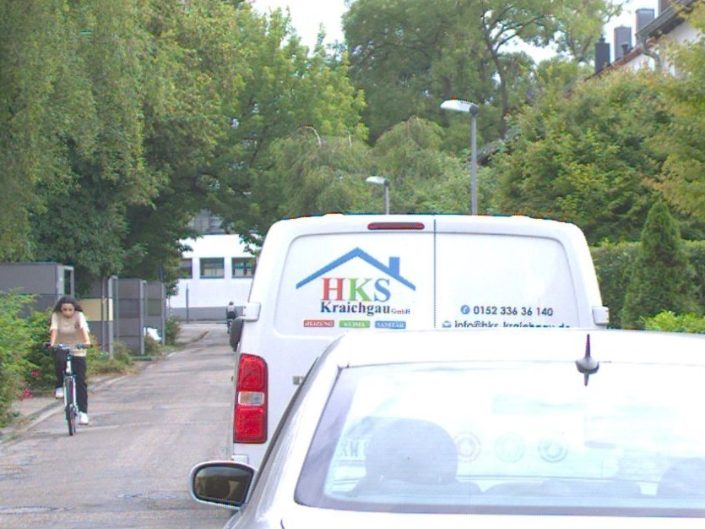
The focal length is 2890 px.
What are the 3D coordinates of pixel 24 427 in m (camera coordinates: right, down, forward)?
(-4.03, 1.98, 35.54)

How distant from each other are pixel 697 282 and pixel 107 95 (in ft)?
87.9

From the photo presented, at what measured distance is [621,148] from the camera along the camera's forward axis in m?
35.2

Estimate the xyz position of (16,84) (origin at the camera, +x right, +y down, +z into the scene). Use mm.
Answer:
(-5932, -3148, 51208)

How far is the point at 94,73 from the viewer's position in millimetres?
50074

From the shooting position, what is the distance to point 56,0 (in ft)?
162

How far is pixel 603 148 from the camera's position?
35333mm

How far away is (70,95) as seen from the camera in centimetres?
4902

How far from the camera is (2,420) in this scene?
38.3 metres

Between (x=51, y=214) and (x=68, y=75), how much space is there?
602 centimetres

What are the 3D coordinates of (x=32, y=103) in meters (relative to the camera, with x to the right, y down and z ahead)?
(-5.71, -2.85, 51.71)

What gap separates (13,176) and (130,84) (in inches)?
122

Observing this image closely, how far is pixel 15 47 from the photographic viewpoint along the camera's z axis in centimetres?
4943

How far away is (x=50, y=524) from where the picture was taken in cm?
2019

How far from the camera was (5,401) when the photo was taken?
3832cm
